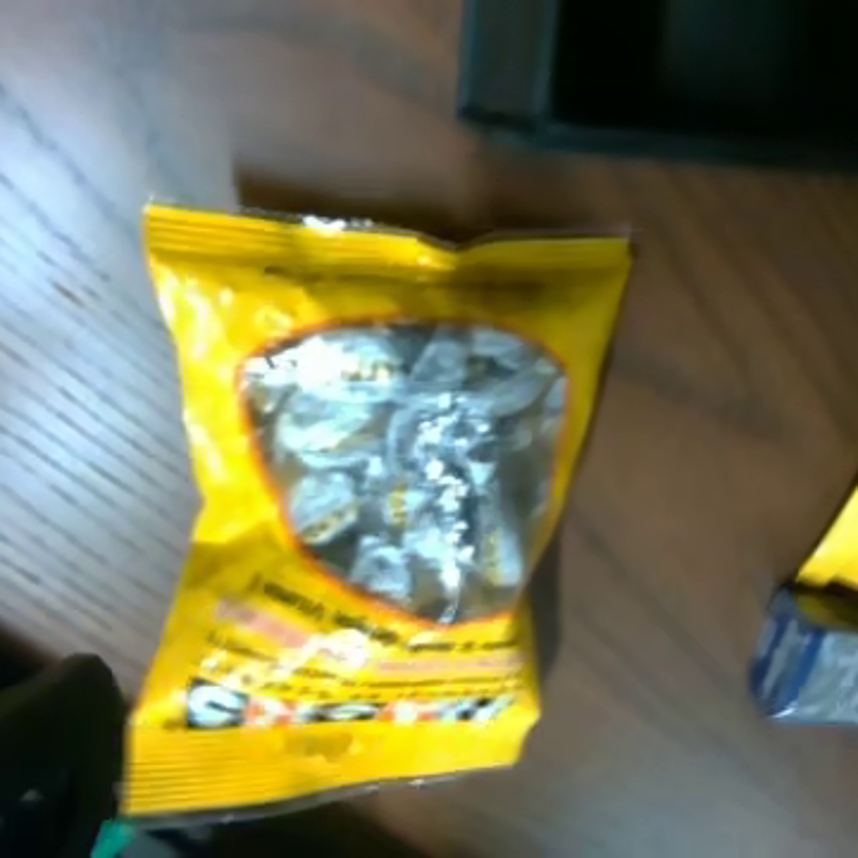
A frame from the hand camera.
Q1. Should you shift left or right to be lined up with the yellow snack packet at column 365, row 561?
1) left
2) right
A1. 1) left

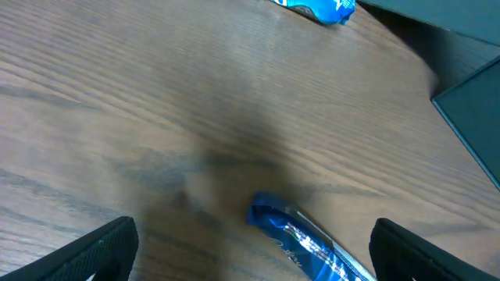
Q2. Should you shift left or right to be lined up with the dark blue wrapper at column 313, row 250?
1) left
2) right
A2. 2) right

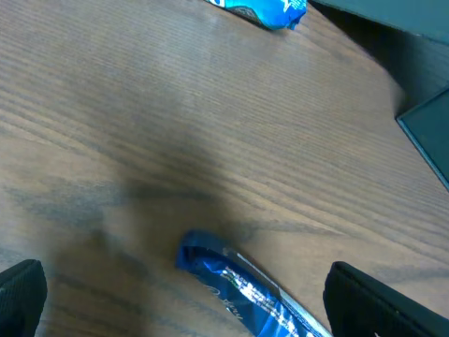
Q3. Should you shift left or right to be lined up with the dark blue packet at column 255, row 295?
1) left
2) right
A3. 2) right

